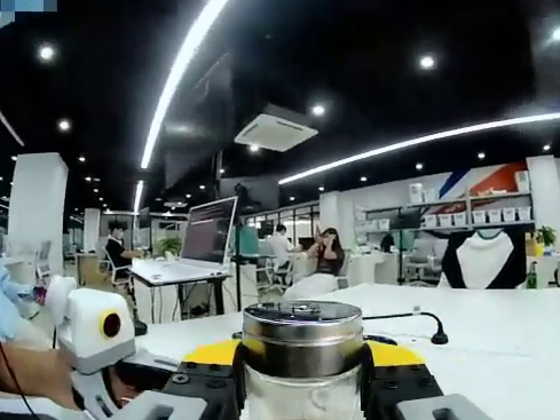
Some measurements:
the depth at the surface at (175, 148)? -> Roughly 97.3 cm from the viewpoint.
From where this photo was taken, how far away is the surface at (456, 283)? -> I'd say 85.2 cm.
Kindly provide the distance between the surface at (175, 148) and the surface at (456, 283). -> Looks like 139.8 cm.
between the surface at (128, 254) and the surface at (199, 255) which is further from camera -> It's the surface at (128, 254).
what is distance between the surface at (318, 347) and the surface at (387, 377) -> Roughly 2.8 cm.
Between the surface at (370, 306) and the surface at (387, 377), which is at greater depth? -> The surface at (370, 306), I'd say.
